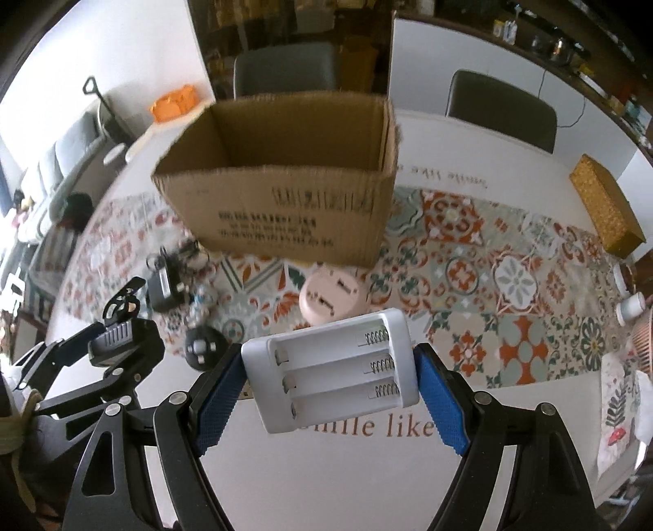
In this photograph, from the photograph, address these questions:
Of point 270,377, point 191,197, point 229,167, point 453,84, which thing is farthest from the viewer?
point 453,84

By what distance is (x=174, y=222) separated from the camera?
14.18 inches

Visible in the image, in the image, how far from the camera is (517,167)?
1.316 ft

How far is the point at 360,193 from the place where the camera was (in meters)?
0.182

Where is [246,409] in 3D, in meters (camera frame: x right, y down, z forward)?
(-0.092, 0.140, 0.238)

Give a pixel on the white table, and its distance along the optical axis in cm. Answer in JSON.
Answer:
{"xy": [327, 470], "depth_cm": 20.7}

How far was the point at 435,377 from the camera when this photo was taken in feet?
0.282

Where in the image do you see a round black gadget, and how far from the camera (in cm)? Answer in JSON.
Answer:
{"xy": [204, 347], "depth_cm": 24.2}

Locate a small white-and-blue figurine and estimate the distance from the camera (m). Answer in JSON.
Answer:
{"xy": [200, 304], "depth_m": 0.270}

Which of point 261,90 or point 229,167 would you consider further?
point 261,90

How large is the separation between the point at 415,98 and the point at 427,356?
3.574 feet

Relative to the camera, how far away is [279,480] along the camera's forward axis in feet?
0.661

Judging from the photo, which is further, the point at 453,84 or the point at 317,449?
the point at 453,84

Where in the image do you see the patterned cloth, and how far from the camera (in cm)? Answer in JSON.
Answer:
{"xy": [469, 262], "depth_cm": 30.4}

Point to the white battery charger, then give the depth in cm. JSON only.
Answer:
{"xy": [330, 370], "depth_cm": 10.6}

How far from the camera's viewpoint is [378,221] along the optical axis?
211 mm

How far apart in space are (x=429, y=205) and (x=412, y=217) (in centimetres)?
4.2

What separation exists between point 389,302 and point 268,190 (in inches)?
7.08

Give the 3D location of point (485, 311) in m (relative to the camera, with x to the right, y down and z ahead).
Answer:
(0.194, 0.039, 0.272)

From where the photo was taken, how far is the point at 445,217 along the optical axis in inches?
13.26

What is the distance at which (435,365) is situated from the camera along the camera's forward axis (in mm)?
91

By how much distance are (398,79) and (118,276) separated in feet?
3.576
